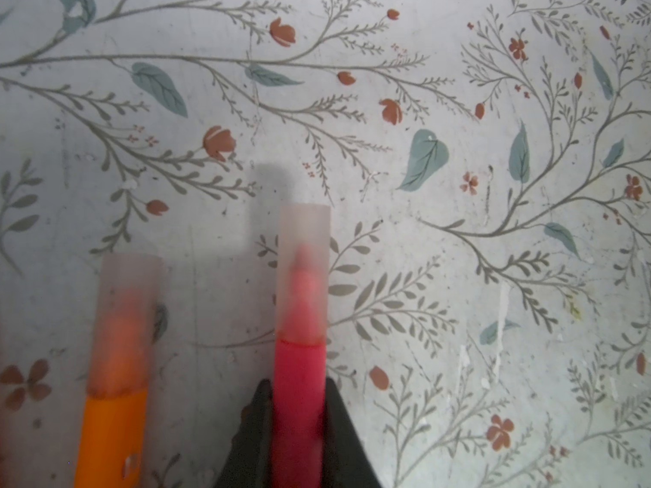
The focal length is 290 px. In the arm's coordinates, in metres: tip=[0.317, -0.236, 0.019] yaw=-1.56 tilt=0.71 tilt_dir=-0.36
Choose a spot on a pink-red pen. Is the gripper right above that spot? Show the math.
Pink-red pen: at (299, 401)
Spot straight below the gripper: (294, 392)
Gap right in the picture ≈ -0.004 m
Gap up in the picture ≈ 0.003 m
Picture right, in the arm's axes = (cos(yaw), sin(yaw)) = (cos(-1.56), sin(-1.56)) = (0.011, -1.000)
Picture up, in the arm's axes = (-sin(yaw), cos(yaw)) = (1.000, 0.011)
Move = gap right · picture right + gap up · picture up = -0.004 · (0.011, -1.000) + 0.003 · (1.000, 0.011) = (0.003, 0.004) m
Goal = tip + move = (0.317, -0.236) + (0.003, 0.004) = (0.320, -0.232) m
Distance to move = √(0.003² + 0.004²) = 0.005 m
Lined up (within 0.02 m)? 0.005 < 0.02, so yes
